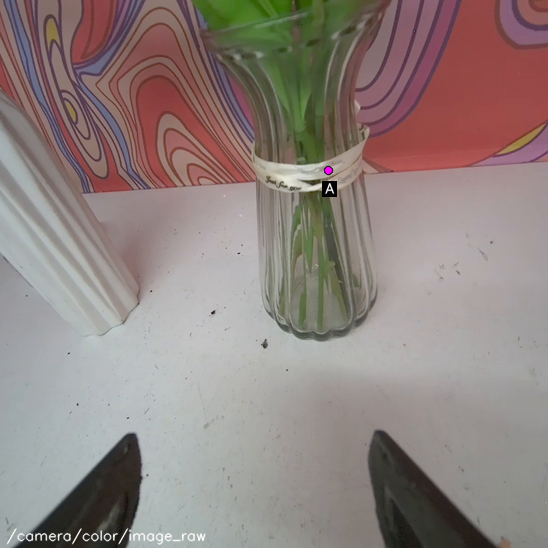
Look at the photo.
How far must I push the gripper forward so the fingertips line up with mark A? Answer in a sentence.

Mark A is 0.125 meters ahead.

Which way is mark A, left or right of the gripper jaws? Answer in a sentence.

I'd say right.

